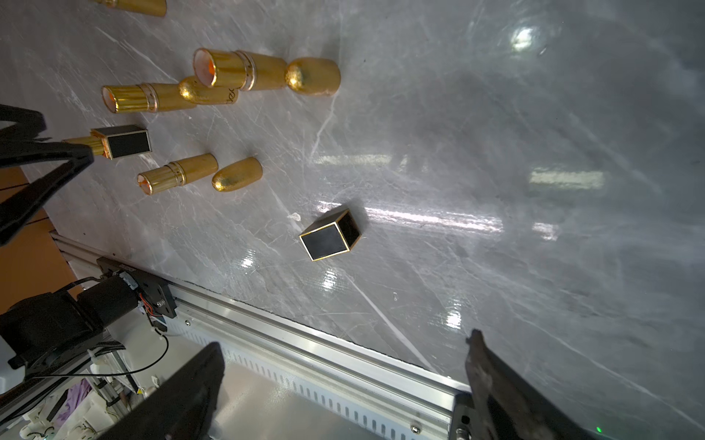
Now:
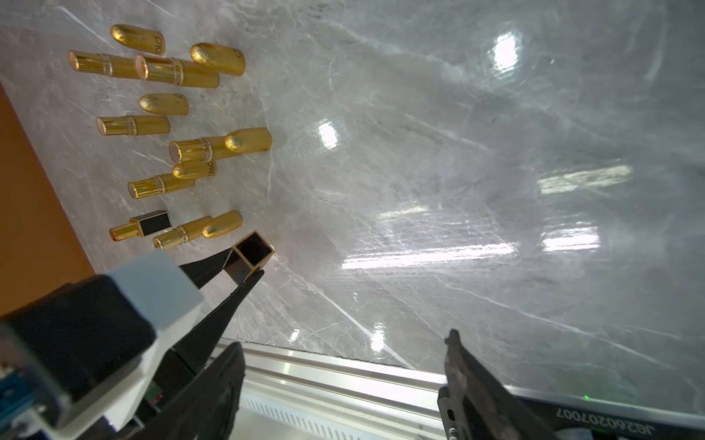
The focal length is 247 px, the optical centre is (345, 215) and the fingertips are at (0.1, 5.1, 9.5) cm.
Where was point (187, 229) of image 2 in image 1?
[185, 169]
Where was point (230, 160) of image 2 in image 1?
[264, 93]
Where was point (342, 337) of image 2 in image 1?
[362, 326]
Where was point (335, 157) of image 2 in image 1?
[433, 136]
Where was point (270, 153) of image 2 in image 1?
[332, 100]
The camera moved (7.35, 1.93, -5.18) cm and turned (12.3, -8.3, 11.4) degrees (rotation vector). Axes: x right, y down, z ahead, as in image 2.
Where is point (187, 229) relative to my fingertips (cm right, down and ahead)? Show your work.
Same point in image 1: (185, 169)
Lens distortion: small
Corrected for the turn = (185, 169) rotated by (-12.3, 8.3, -11.4) degrees = (232, 250)
Shift in x = 232 - 187 = 45 px
Pixels from centre = 232 - 345 = -113 px
Depth = (focal length * move right - pixels from centre * move ahead) / shift = (247 * 7.35 - (-113) * (-5.18)) / 45 = (1815.45 - 585.34) / 45 = 1230.11 / 45 = 27.3 cm
Right of the camera = (x - centre x) * depth / focal length = (187 - 345) * 27.3 / 247 = -17.5 cm
Down from the camera = (y - centre y) * depth / focal length = (229 - 215) * 27.3 / 247 = 1.5 cm
From the fingertips = (right, down, depth) - fingertips = (-17.5, 1.5, 27.3) - (0.1, 5.1, 9.5) = (-17.6, -3.6, 17.8) cm
Between the fingers? no
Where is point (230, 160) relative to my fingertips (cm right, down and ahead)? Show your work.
Same point in image 1: (264, 93)
Lens distortion: small
Corrected for the turn = (264, 93) rotated by (-12.3, 8.3, -11.4) degrees = (291, 169)
Shift in x = 291 - 230 = 61 px
Pixels from centre = 291 - 345 = -54 px
Depth = (focal length * move right - pixels from centre * move ahead) / shift = (247 * 7.35 - (-54) * (-5.18)) / 61 = (1815.45 - 279.72) / 61 = 1535.73 / 61 = 25.2 cm
Right of the camera ~ -11.7 cm
Down from the camera ~ -5.2 cm
From the fingertips = (right, down, depth) - fingertips = (-11.7, -5.2, 25.2) - (0.1, 5.1, 9.5) = (-11.8, -10.3, 15.7) cm
Between the fingers? no
